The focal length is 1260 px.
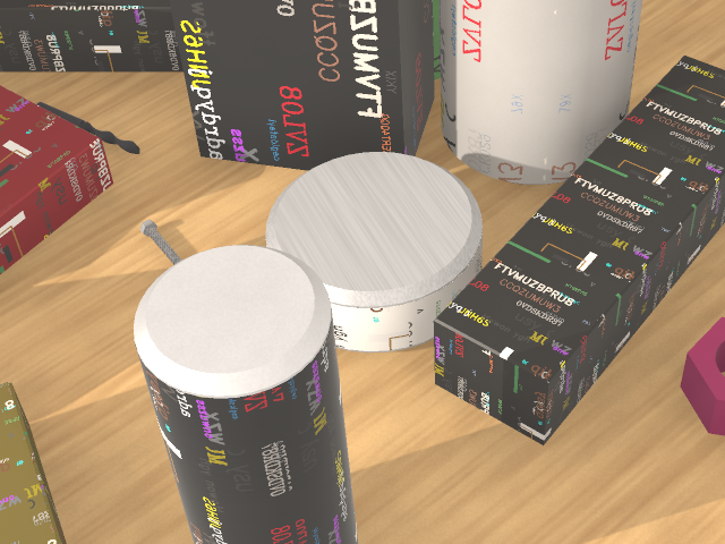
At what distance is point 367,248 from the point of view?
0.481m

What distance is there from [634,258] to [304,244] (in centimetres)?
12.4

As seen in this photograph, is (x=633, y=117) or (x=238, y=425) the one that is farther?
(x=633, y=117)

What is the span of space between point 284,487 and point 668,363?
0.190 m

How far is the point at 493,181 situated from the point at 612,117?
0.190 feet

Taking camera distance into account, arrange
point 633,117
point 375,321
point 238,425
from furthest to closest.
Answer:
point 633,117
point 375,321
point 238,425

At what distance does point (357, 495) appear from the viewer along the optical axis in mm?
447

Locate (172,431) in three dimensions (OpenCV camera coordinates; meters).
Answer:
(-0.051, 0.043, 0.340)

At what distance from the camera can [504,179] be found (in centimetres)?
54.3

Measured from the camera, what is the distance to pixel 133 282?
52.4 cm

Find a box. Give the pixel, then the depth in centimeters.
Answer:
[45,35], 60.7 centimeters

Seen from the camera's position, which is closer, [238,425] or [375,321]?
[238,425]

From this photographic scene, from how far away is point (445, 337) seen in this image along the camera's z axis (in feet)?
1.485

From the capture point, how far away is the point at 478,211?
49.5cm

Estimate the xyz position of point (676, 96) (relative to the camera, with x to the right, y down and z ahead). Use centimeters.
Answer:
(13.0, -7.2, 52.5)

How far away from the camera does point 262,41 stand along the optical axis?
51.5 cm

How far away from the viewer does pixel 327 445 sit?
0.355m

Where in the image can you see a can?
(382, 244)

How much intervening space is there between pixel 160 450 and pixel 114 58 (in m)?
0.232
